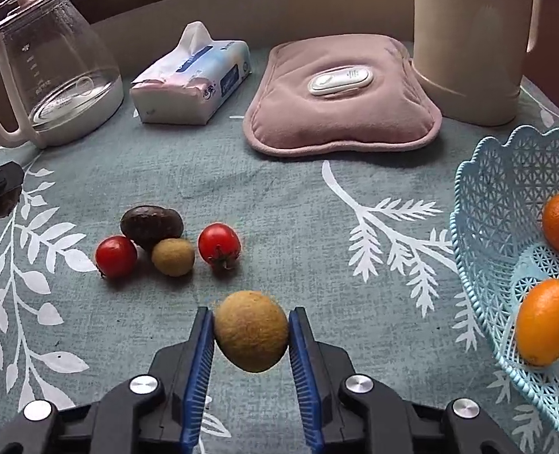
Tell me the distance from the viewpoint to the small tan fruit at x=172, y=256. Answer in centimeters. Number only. 21.0
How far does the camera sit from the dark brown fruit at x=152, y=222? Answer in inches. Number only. 8.4
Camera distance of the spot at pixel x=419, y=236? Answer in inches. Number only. 8.4
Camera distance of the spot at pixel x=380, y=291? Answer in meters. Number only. 0.194
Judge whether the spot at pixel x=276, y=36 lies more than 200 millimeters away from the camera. yes
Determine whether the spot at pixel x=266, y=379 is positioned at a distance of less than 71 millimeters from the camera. no
